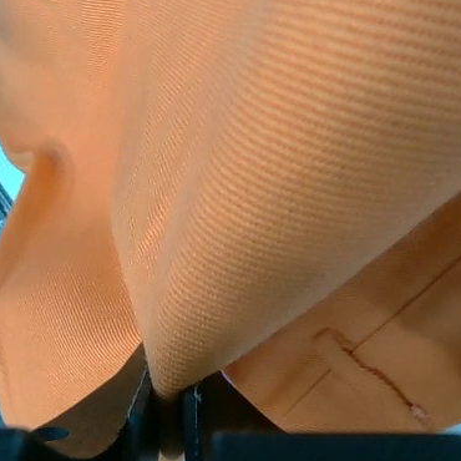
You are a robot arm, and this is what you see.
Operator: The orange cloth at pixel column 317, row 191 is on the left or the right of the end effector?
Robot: Right.
